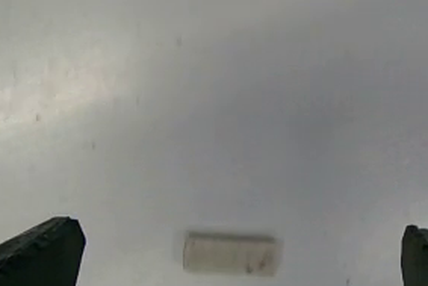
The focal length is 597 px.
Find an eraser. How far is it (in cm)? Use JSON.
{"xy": [230, 253], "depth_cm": 34.6}
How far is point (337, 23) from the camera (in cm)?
34.9
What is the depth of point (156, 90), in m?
0.335
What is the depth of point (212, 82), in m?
0.340
